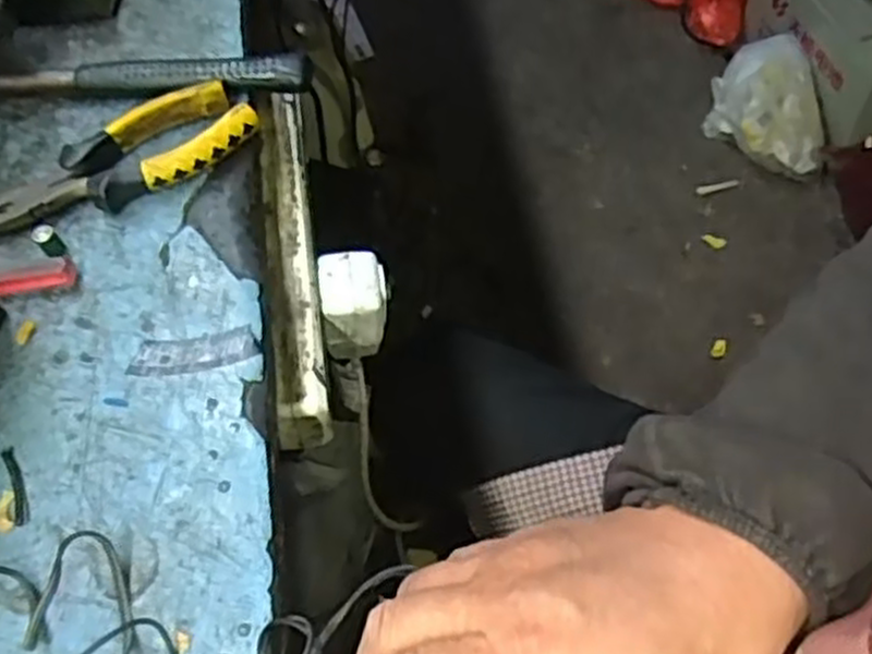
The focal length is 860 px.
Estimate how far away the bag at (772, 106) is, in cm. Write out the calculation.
Endpoints: (788, 33), (788, 177)
Physical size ~ 22.6 cm
Size in the image = 177 - 33 = 144 px
Distance = focal length * physical size / size in the image = 860 * 22.6 / 144 = 135.0 cm
